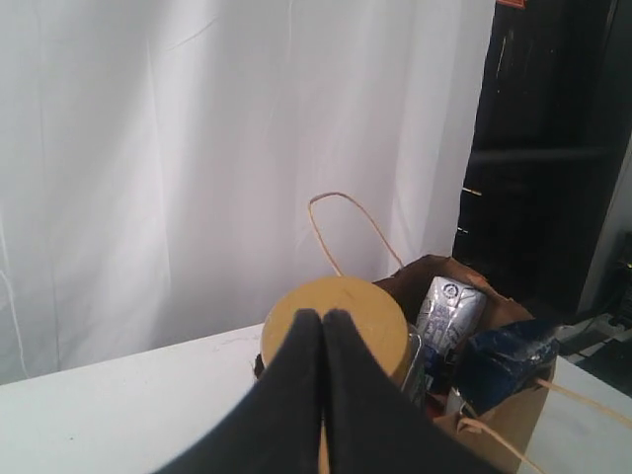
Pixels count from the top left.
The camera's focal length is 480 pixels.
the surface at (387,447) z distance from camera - 6.4 centimetres
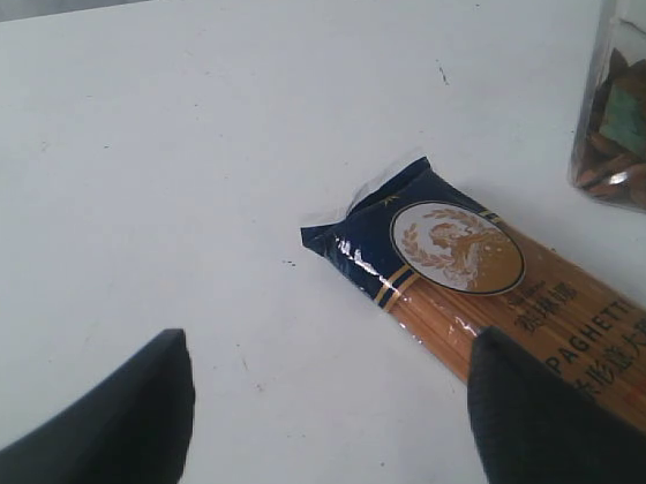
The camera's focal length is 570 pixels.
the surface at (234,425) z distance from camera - 26.1 centimetres
